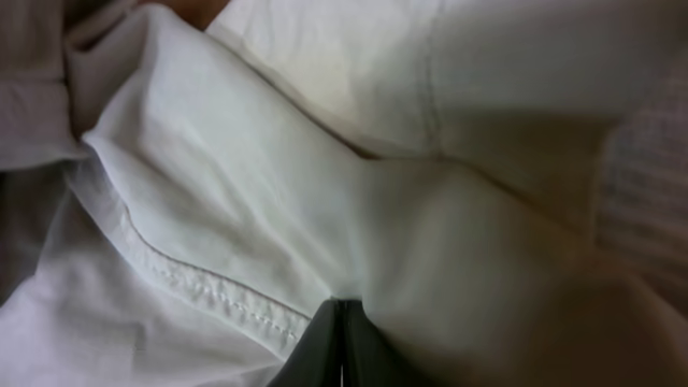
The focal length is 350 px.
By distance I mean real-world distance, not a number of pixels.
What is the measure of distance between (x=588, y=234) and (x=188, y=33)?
0.159 metres

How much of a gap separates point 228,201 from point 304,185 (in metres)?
0.035

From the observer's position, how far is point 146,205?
0.139 m

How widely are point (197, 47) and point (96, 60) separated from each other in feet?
0.189

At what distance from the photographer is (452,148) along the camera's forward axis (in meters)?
0.105

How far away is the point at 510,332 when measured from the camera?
0.084m

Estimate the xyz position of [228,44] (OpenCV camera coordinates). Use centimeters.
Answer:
(-4.5, -5.9, 13.9)

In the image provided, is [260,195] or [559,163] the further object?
[260,195]

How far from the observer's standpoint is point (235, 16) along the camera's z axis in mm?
138

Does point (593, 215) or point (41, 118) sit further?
point (41, 118)

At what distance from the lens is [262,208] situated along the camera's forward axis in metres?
0.123

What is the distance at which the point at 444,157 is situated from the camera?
106mm

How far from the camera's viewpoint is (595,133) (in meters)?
0.090

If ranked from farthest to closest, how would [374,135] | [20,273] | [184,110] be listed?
1. [20,273]
2. [184,110]
3. [374,135]

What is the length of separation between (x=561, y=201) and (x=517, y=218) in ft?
0.046

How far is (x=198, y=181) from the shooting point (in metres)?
0.137

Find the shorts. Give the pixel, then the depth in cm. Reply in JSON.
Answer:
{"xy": [247, 184], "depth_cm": 12.6}

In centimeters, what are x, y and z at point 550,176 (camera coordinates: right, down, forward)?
(5.7, -0.4, 9.5)
